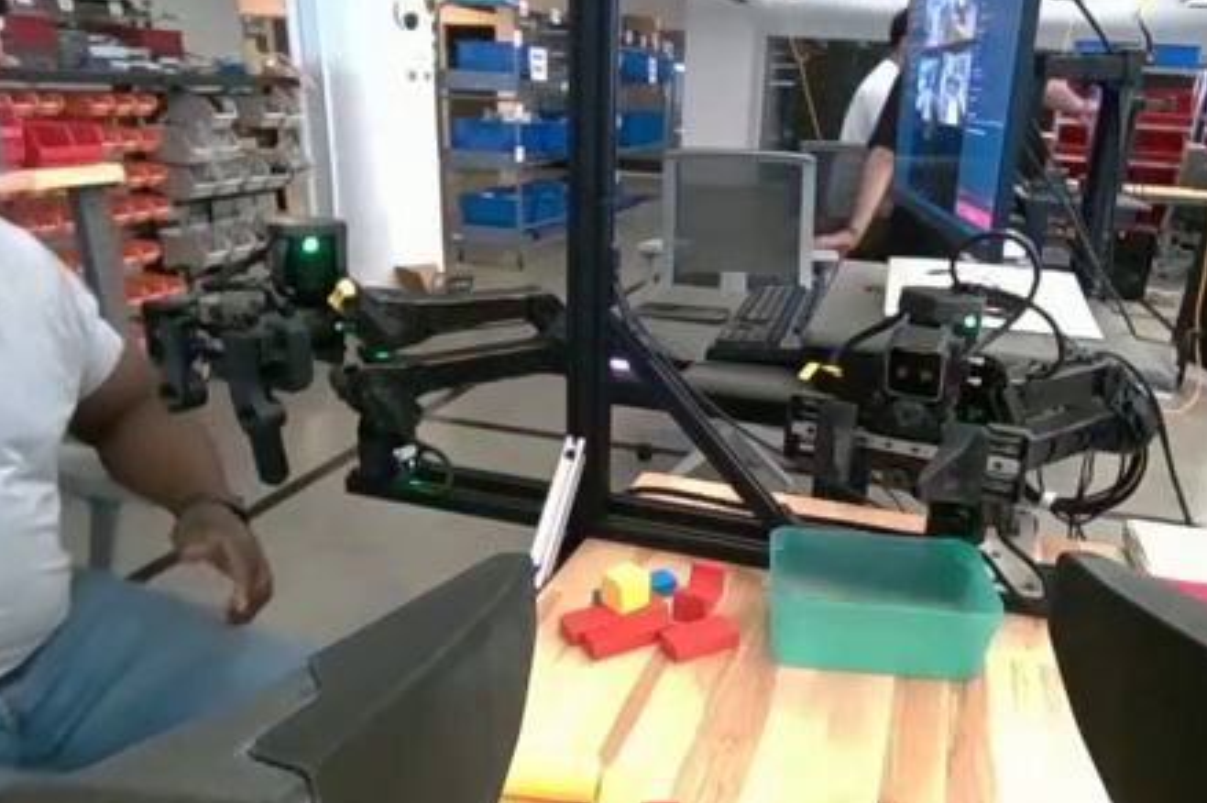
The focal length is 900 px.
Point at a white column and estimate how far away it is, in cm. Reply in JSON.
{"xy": [361, 20], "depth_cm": 334.5}
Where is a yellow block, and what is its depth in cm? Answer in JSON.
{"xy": [625, 592], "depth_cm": 74.5}
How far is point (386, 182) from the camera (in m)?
3.523
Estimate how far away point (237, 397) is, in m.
0.828
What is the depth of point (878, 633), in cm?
70.4
